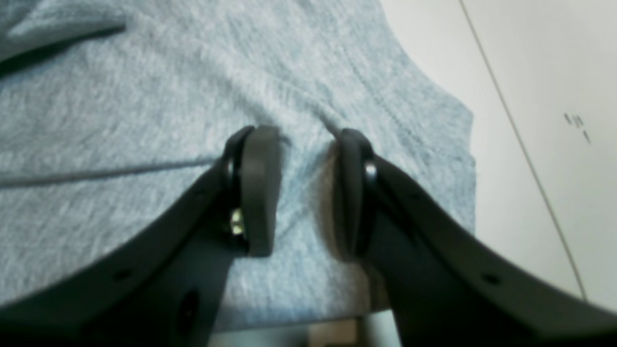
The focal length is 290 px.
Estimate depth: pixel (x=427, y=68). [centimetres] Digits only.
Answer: 15.0
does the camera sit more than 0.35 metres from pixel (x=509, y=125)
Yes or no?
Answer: no
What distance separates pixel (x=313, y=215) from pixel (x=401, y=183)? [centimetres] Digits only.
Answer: 3.7
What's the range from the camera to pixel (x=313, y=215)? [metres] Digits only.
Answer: 0.110
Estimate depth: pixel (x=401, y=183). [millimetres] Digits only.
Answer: 85
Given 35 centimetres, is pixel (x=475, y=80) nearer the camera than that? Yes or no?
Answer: yes
